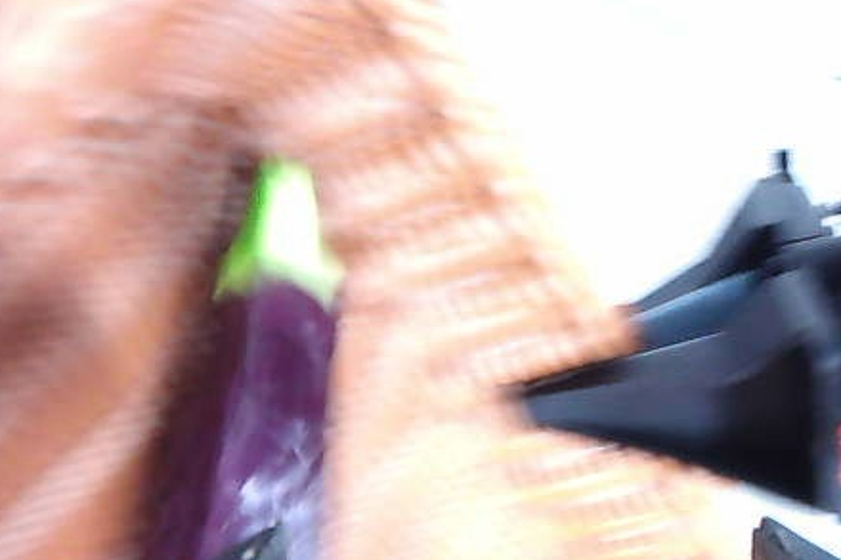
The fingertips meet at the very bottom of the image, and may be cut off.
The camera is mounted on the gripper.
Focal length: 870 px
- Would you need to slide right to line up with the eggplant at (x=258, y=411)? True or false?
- False
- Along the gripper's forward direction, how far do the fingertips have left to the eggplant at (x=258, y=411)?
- 5.5 cm
